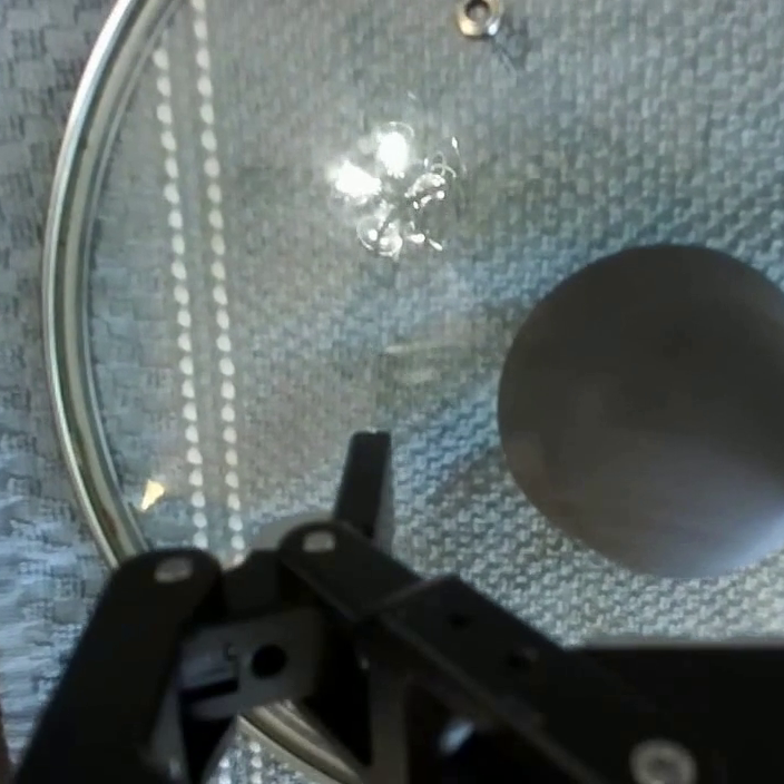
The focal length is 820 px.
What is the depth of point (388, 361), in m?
0.19
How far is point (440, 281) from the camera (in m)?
0.18
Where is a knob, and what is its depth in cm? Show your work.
Position in the image: (667, 411)
Endpoints: (592, 548), (753, 268)
Size in pixels = √((753 - 592)² + (548 - 268)²) = 323 px
True size ≈ 5.9 cm
Distance from the camera = focal length · true size / size in pixels = 820 · 5.9 / 323 = 15.0 cm
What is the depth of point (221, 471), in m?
0.20
